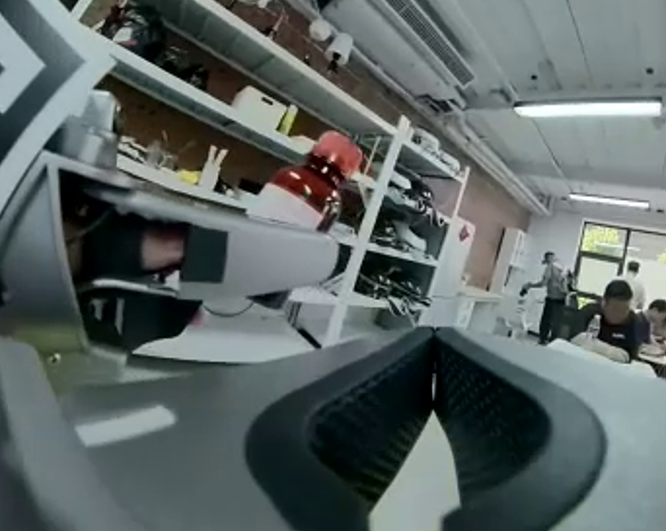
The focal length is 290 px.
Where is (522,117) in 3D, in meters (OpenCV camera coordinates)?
(1.940, -1.524, 2.381)

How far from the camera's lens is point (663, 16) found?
54.1cm

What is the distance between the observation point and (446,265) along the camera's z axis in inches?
102.53

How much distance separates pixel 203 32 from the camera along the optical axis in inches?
54.42

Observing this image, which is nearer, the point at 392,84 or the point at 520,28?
the point at 520,28

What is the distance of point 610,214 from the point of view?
3.37m

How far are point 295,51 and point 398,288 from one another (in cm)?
204.2

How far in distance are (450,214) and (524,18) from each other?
177.9 centimetres

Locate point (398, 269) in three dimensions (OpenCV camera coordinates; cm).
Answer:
(55.5, 4.5, 258.7)

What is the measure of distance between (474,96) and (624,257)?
3.72 m

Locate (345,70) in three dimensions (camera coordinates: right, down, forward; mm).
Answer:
(10, -1557, 2115)

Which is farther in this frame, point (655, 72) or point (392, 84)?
point (392, 84)

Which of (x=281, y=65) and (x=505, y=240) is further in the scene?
(x=505, y=240)

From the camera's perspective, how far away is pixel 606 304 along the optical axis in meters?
1.35

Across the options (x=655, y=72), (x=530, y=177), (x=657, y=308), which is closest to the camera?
(x=655, y=72)

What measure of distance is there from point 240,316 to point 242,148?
116.7 cm

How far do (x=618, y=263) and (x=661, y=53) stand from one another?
379.4 centimetres

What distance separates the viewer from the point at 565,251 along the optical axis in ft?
12.44

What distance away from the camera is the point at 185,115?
173.7 cm

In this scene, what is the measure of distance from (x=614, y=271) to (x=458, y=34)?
4.41 meters

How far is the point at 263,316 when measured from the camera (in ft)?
7.91

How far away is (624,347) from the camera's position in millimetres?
1286

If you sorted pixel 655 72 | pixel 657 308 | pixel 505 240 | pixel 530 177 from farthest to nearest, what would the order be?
pixel 505 240, pixel 530 177, pixel 657 308, pixel 655 72
